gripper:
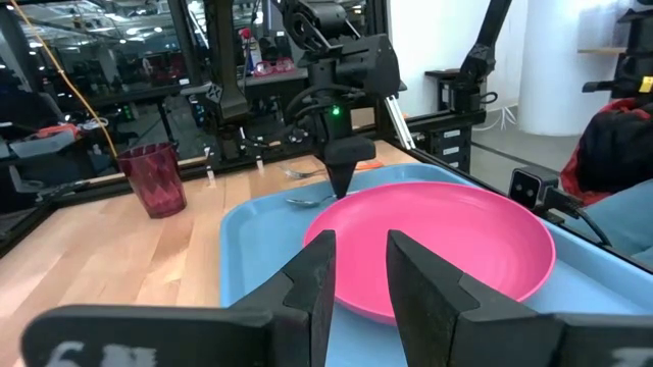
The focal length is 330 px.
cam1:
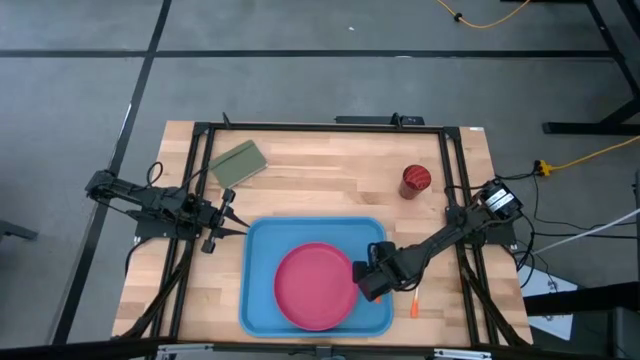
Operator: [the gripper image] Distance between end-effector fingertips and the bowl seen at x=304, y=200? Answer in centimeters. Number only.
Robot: 42.0
